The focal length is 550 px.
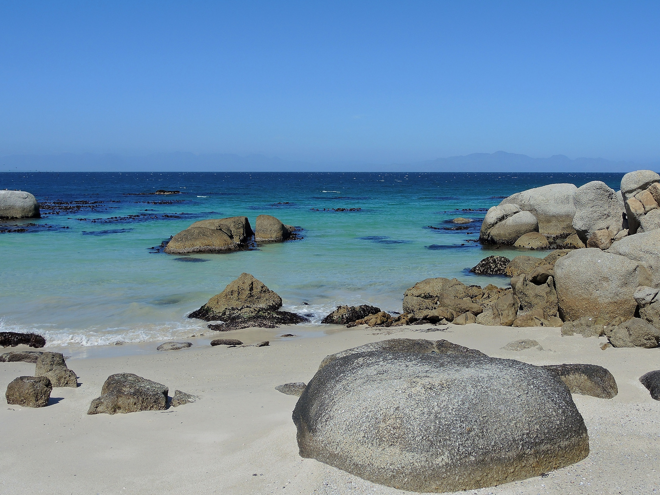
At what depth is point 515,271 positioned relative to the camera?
13234mm

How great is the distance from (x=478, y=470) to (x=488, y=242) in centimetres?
1725

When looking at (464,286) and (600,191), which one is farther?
(600,191)

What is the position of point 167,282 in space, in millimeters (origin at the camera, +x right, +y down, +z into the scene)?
(-3783, 809, 13030)

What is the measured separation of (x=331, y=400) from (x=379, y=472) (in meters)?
0.60

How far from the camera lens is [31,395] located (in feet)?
16.4

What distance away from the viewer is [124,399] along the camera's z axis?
4.84m

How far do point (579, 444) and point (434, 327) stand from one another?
5320mm

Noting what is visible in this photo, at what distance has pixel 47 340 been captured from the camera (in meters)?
8.61

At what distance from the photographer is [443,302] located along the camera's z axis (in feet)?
32.2

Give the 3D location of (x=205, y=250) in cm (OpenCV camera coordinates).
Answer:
(-406, 11, 1809)

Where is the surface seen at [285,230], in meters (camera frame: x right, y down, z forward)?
(-1.74, -0.67, 21.62)

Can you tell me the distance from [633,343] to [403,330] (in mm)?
3410

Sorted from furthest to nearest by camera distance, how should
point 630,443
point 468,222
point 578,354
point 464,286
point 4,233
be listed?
1. point 468,222
2. point 4,233
3. point 464,286
4. point 578,354
5. point 630,443

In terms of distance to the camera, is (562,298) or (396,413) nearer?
(396,413)

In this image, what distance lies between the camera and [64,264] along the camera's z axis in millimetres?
15645

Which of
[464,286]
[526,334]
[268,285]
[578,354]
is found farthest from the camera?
[268,285]

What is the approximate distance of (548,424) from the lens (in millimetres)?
3546

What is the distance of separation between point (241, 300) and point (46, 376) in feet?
15.6

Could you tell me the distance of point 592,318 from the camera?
765cm

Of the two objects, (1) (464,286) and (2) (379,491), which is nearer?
(2) (379,491)

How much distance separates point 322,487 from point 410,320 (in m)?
6.21

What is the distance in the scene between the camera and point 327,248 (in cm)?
1914
